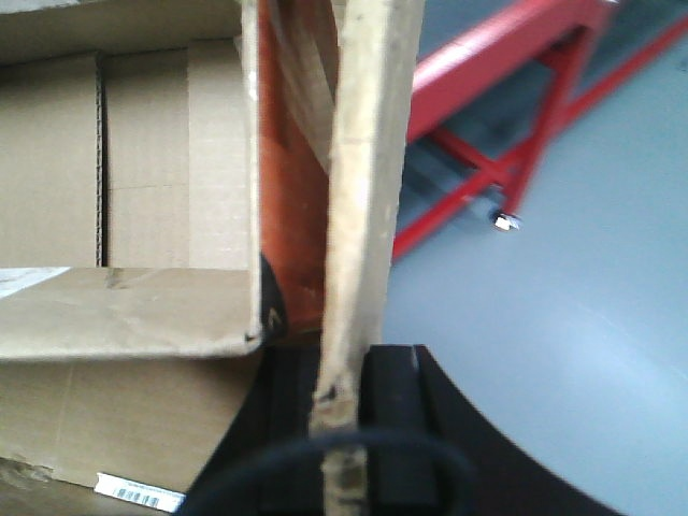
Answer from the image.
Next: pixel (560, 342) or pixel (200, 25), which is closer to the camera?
Pixel (200, 25) is nearer.
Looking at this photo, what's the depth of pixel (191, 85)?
Pixel (191, 85) sits about 30.1 centimetres away.
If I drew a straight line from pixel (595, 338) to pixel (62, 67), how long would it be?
roughly 117.9 centimetres
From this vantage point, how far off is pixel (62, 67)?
I'd say 30.6 centimetres.
